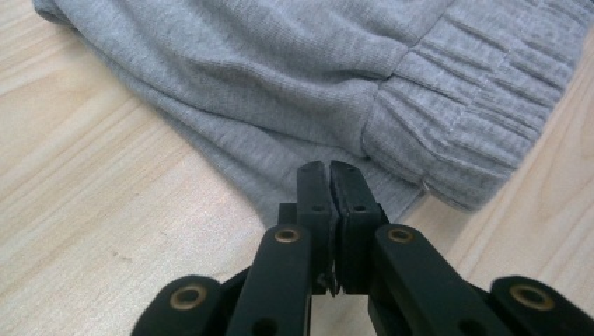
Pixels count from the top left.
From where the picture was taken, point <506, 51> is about 94 mm away.
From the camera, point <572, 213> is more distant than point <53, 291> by 26 mm.
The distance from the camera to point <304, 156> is 103 mm.
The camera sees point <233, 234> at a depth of 112 mm.
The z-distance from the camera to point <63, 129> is 121 mm.
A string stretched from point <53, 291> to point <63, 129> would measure 62 mm.
